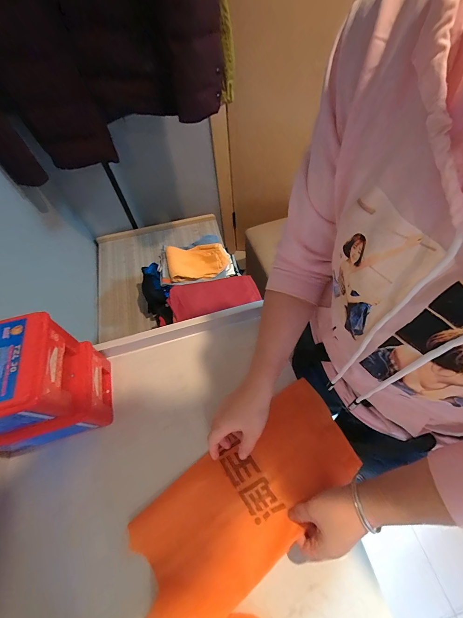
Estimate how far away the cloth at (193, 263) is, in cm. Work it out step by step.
Opposite edges: (166, 265), (230, 259)
Physical size ≈ 21.3 cm
Apparent size = √((230 − 166)² + (265 − 259)²) = 64 px
Focal length ≈ 270 px
Depth = focal length × physical size ÷ apparent size = 270 × 21.3 ÷ 64 = 89.9 cm
